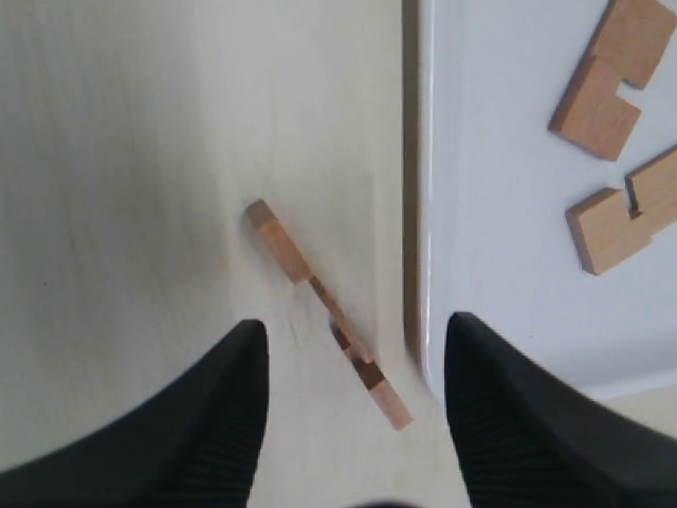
Say whether the point at x=57, y=312 sits closer to the lens than the point at x=441, y=354 does. (Y/N) Y.
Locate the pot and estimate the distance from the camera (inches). No pot in view, so I can't say.
Is the point at x=223, y=176 nearer the camera than the point at x=668, y=363, or is it the reverse? The point at x=223, y=176.
How far are the point at x=582, y=167 and the white tray @ x=497, y=234 from each other? 1.5 inches.
